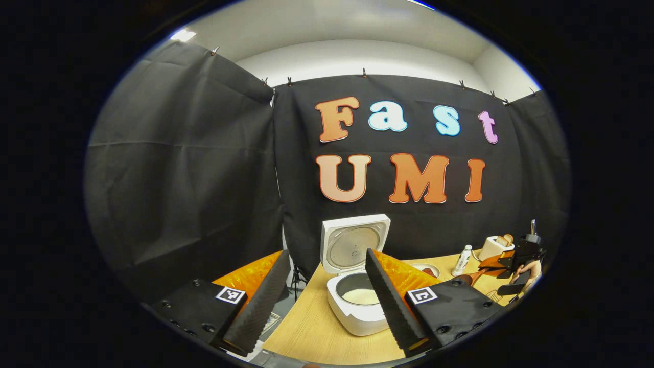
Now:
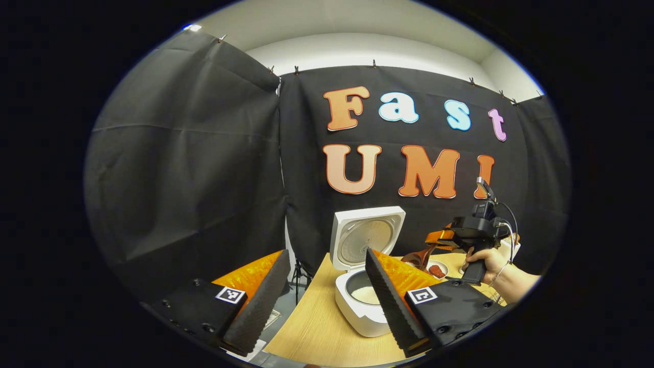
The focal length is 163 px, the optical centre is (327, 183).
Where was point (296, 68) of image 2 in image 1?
[289, 79]
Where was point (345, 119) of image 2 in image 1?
[336, 130]
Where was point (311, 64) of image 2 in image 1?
[303, 74]
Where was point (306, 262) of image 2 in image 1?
[303, 267]
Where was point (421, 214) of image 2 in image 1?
[412, 220]
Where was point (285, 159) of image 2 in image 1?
[280, 169]
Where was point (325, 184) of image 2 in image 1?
[318, 194]
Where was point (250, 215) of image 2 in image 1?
[248, 223]
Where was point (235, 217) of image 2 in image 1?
[234, 226]
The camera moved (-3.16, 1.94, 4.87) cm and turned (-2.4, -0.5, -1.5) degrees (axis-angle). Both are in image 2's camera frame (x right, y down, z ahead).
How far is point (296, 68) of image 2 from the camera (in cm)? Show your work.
Same point in image 1: (289, 79)
Lens distortion: too large to triangulate
Depth ≈ 93.2 cm
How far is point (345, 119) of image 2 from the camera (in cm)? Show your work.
Same point in image 1: (336, 130)
Lens distortion: too large to triangulate
Depth ≈ 88.8 cm
